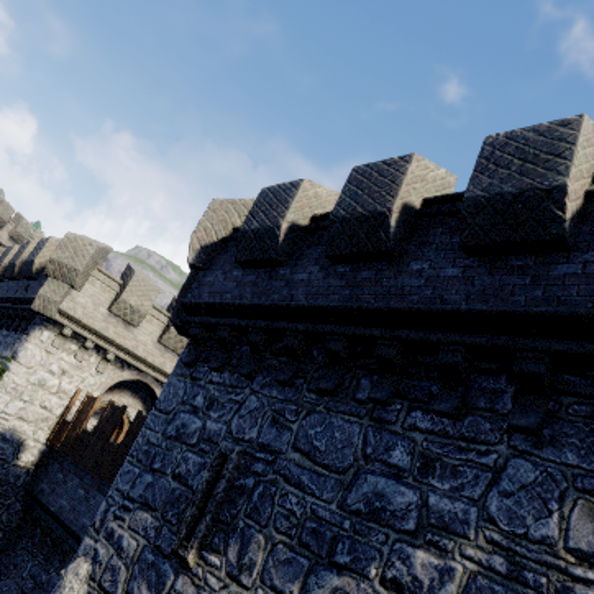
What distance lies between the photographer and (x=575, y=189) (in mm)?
6335

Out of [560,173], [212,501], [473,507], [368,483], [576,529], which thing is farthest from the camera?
[212,501]

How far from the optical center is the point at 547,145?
6756 millimetres

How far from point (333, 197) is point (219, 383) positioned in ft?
14.5

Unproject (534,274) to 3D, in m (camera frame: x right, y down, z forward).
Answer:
(2.88, -0.28, 6.47)

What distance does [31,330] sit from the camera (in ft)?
63.3

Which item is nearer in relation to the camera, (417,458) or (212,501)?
(417,458)

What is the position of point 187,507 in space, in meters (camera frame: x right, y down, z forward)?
(-1.83, 3.50, 8.82)

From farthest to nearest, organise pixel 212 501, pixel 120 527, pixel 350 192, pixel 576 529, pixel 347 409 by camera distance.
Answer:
pixel 120 527
pixel 350 192
pixel 212 501
pixel 347 409
pixel 576 529

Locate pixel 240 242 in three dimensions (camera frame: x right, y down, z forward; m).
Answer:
(-1.18, -1.14, 10.76)

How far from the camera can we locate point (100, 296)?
2022 cm

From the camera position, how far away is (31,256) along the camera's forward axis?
834 inches

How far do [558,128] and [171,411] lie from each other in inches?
329

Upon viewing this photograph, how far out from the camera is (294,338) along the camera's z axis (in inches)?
350

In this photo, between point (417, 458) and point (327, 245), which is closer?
point (417, 458)

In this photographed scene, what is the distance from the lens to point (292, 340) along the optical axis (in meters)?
8.87

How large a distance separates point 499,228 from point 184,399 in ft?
22.5

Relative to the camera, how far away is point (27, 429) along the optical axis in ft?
62.1

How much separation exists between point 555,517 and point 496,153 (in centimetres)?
458

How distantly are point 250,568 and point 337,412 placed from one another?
96.2 inches

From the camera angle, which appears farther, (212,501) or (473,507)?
(212,501)

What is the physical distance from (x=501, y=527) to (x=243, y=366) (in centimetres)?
521

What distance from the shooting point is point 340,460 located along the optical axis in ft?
24.3
